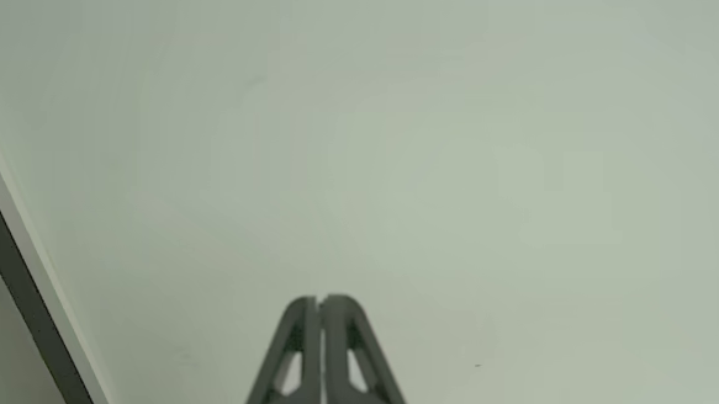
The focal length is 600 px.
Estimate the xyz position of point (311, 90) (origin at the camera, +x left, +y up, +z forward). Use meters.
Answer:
(0.051, 0.115, 0.638)

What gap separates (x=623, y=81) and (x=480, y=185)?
0.561 ft

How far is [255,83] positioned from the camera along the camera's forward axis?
633 mm

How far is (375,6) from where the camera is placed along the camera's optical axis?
602 mm

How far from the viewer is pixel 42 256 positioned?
72.5 centimetres

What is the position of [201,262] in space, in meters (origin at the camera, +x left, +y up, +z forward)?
(0.196, -0.075, 0.732)

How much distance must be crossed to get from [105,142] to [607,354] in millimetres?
673

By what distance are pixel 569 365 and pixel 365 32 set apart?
0.506 meters

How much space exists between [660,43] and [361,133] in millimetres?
299

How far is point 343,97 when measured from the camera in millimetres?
641

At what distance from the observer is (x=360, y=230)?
0.712 m

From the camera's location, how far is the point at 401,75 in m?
0.631

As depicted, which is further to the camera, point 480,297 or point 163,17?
point 480,297

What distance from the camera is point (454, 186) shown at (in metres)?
0.687

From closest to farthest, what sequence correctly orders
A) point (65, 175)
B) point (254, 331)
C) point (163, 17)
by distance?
point (163, 17) < point (65, 175) < point (254, 331)

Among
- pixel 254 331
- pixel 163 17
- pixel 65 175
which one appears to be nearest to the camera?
pixel 163 17

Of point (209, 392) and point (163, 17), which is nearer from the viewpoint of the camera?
point (163, 17)

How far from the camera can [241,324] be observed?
775mm

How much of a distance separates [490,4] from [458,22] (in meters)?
0.033

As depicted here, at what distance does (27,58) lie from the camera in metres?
0.620

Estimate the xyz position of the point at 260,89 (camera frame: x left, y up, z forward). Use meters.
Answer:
(0.103, 0.117, 0.636)

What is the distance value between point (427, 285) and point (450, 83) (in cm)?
24.9
